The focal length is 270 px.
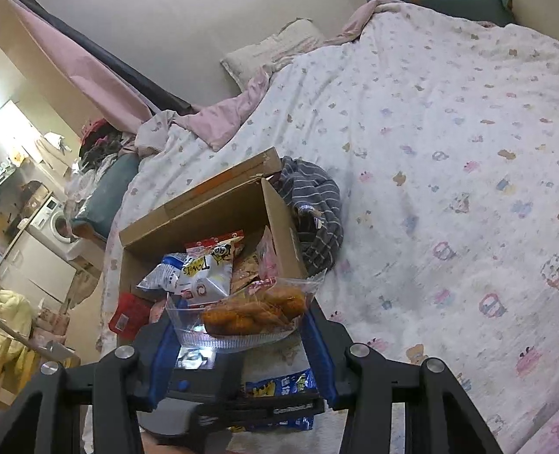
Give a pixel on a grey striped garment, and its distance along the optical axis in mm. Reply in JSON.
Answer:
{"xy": [314, 209], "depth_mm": 371}

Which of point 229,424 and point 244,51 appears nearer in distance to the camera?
point 229,424

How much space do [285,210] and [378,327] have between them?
0.651ft

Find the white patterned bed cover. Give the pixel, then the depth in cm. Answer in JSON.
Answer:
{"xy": [448, 161], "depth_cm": 32.0}

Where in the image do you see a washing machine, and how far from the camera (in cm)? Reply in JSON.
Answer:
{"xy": [57, 222], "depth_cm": 218.4}

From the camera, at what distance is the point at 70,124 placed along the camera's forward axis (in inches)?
51.72

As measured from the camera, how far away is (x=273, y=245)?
0.986ft

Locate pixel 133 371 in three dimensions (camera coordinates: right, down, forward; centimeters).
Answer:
(-4.3, 4.4, 6.4)

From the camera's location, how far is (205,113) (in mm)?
952

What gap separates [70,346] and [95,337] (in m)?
0.435

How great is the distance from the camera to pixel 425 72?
0.531m

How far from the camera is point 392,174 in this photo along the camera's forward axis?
1.213ft

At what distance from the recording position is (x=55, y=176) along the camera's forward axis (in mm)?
2260

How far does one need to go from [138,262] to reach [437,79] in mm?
771

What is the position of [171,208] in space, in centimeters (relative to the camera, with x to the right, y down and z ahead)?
(-24.1, -4.2, 56.7)

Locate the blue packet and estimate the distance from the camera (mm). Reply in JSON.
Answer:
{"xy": [283, 385], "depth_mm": 263}

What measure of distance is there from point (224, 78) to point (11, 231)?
8.640 feet

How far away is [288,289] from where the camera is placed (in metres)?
0.107

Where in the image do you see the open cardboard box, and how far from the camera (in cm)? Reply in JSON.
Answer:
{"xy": [283, 226], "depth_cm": 33.5}

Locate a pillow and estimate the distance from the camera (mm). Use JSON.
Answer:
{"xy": [274, 48], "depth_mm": 1308}

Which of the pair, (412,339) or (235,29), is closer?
(412,339)

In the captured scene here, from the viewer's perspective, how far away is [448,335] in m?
0.192

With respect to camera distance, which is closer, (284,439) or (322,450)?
(322,450)
